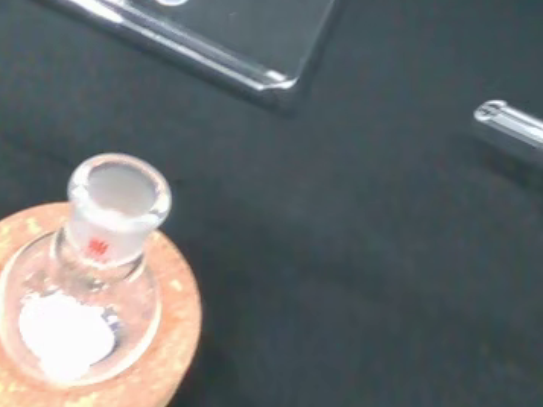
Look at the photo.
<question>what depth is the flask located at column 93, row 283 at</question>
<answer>~278 mm.</answer>
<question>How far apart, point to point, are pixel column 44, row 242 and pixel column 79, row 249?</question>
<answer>~36 mm.</answer>
